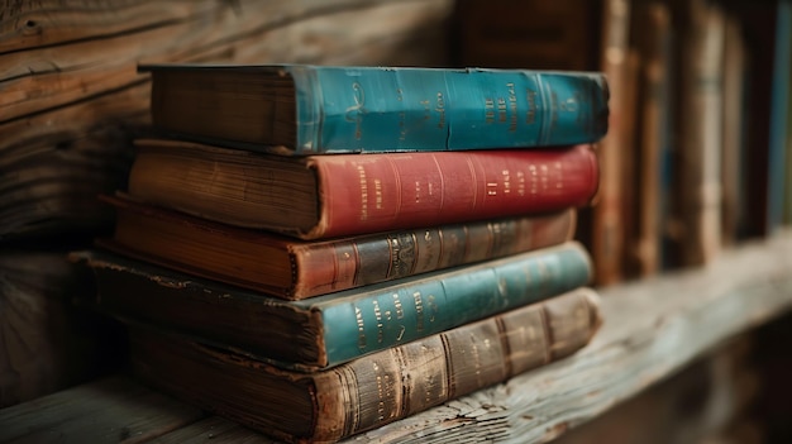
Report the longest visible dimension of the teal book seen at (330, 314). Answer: 21.9 cm
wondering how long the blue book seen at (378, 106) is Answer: 19.7 cm
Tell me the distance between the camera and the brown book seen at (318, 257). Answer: 54.6 cm
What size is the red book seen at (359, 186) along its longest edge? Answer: 20.3 cm
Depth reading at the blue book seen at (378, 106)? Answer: 55.4 cm
